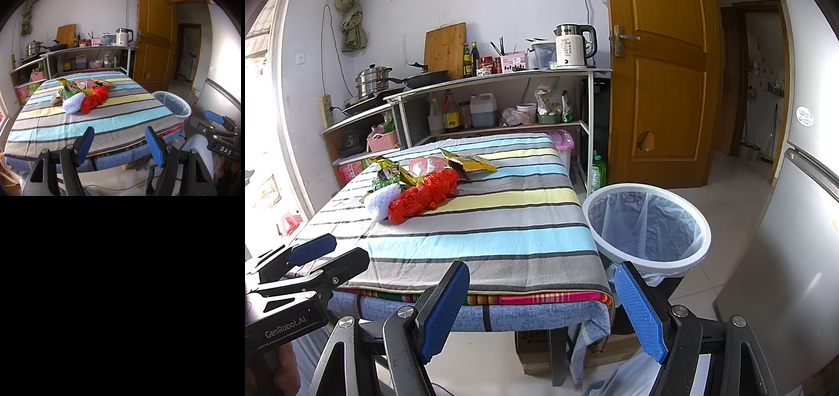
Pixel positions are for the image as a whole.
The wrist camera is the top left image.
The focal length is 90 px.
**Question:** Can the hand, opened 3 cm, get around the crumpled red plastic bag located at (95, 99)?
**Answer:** nope

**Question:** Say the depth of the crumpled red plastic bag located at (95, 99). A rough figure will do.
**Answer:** about 0.28 m

